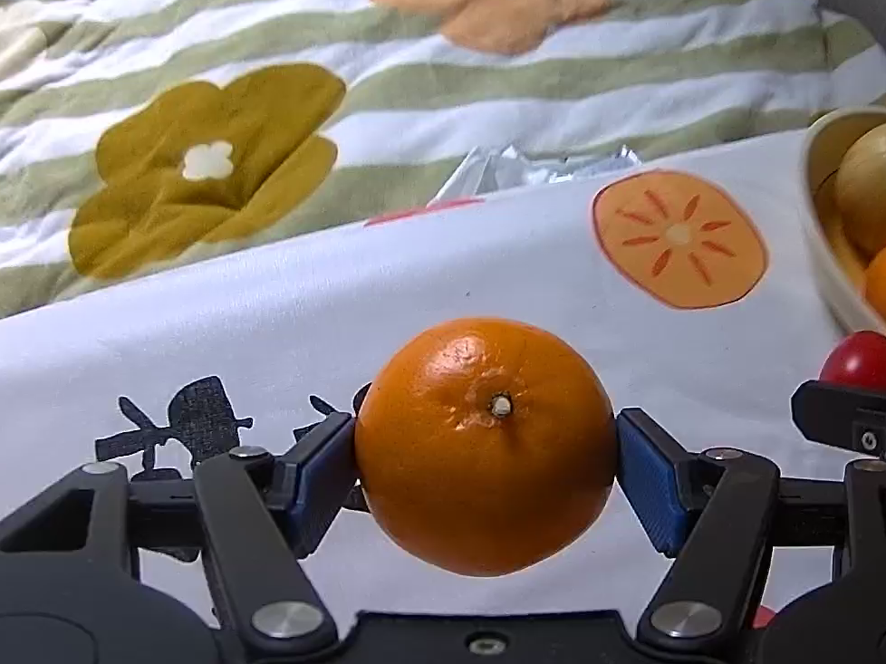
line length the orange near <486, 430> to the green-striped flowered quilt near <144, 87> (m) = 0.67
